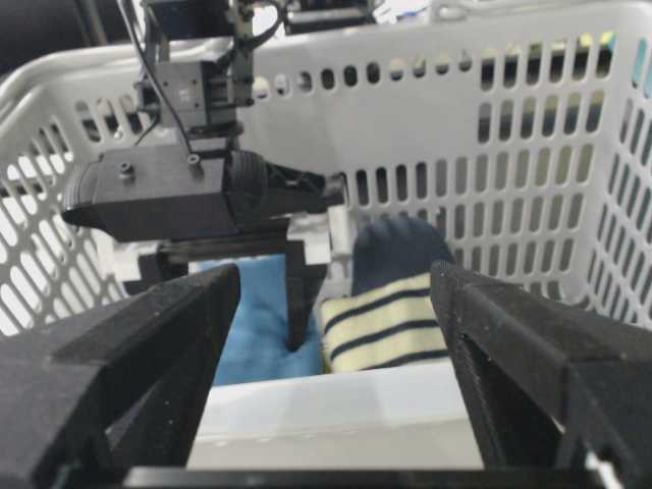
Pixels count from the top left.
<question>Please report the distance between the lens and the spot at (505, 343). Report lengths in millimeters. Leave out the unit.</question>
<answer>106</answer>
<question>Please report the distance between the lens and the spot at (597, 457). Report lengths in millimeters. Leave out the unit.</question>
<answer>79</answer>
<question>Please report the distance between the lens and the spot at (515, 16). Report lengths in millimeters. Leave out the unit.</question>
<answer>400</answer>
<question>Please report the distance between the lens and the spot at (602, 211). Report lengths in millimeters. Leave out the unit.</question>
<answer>467</answer>
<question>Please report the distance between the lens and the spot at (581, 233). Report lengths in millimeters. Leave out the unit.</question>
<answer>493</answer>
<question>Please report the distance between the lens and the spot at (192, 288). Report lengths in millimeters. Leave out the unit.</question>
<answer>127</answer>
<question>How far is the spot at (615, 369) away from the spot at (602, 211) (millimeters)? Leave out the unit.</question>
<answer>419</answer>
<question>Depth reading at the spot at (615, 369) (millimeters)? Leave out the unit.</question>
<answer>83</answer>
